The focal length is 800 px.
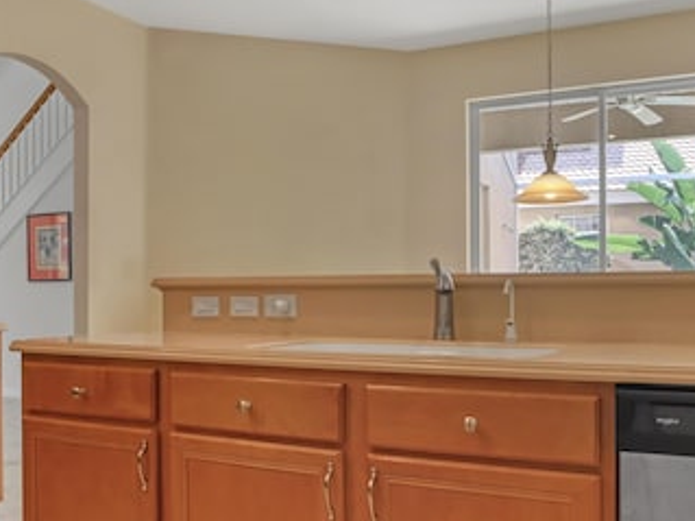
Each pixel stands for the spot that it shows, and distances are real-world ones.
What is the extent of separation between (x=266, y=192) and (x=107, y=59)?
130 cm

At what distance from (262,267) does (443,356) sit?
367cm

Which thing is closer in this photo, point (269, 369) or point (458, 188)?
point (269, 369)

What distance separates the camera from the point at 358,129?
18.5 ft

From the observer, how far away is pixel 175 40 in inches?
206

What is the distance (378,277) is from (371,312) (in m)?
0.12

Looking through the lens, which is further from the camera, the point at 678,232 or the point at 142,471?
the point at 678,232

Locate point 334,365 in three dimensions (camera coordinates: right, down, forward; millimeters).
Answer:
(-29, 236, 1814)

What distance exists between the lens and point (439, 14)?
4.99m

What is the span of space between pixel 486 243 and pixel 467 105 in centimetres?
97

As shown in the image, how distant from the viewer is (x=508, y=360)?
1644mm

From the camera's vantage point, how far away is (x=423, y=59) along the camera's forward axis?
18.8 ft

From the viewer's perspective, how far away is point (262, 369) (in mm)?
1927

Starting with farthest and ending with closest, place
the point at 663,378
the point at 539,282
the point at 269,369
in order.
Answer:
the point at 539,282
the point at 269,369
the point at 663,378

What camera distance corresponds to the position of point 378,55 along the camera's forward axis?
5.70 meters

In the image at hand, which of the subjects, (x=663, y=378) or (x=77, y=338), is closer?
(x=663, y=378)

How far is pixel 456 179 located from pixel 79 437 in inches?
153

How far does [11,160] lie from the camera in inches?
291

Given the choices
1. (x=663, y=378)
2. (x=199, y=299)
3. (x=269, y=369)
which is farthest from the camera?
(x=199, y=299)

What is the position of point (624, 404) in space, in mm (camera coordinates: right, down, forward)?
(532, 276, 1534)

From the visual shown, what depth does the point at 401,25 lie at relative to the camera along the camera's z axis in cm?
520

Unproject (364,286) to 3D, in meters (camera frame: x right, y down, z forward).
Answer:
(0.06, 0.08, 2.53)

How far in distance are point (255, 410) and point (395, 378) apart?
38cm
